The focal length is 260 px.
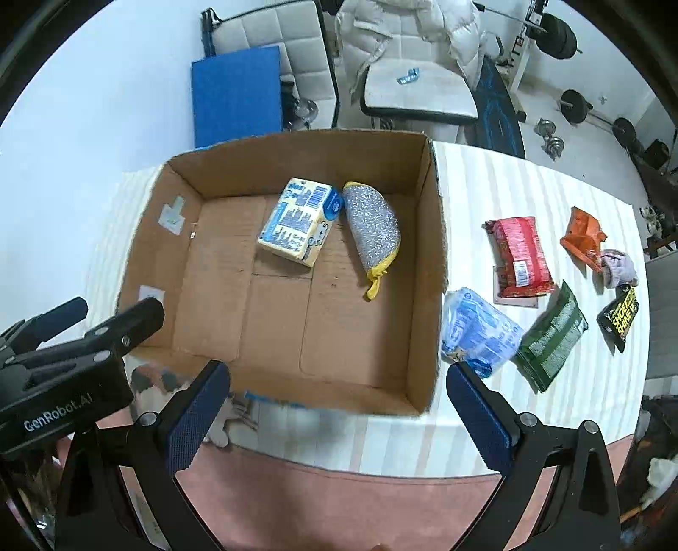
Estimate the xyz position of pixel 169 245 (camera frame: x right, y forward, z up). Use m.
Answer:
(-0.234, 0.313, 0.059)

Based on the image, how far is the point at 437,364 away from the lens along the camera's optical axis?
0.17m

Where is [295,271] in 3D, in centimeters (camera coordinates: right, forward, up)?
(-4.9, 32.1, 1.9)

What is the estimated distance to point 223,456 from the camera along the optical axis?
291 mm

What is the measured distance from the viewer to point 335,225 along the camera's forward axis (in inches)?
12.75

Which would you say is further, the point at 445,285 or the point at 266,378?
the point at 266,378

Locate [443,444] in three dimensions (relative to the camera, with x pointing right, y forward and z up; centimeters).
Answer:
(13.3, 25.7, -19.3)

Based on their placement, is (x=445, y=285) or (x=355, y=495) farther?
(x=355, y=495)

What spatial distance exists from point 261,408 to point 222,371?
0.24 m

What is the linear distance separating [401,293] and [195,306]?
0.28 m

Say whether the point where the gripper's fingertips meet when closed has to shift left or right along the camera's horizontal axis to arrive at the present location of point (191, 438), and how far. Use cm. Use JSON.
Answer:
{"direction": "left", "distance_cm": 5.0}

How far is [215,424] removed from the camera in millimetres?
302

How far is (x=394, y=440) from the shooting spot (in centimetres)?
26.8

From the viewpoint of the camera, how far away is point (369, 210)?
0.925ft

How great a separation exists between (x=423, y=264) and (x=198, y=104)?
0.85m

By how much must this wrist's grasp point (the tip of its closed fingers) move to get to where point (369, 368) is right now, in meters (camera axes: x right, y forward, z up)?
(0.038, 0.153, -0.055)

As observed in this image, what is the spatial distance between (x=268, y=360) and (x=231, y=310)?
83 millimetres

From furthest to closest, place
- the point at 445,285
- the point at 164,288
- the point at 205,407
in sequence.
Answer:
the point at 164,288, the point at 445,285, the point at 205,407

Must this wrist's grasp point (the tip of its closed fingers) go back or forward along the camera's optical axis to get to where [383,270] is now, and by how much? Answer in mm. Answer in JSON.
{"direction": "forward", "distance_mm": 144}

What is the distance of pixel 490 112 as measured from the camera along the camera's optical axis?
3.205 ft

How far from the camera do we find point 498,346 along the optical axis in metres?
0.24

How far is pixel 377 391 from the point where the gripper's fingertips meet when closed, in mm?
149

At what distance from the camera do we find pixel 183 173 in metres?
0.30

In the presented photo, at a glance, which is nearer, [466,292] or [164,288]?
[466,292]

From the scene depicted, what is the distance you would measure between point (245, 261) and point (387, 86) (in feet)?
2.91

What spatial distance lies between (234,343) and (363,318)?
0.546 feet

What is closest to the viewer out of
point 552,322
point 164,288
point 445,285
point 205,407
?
point 205,407
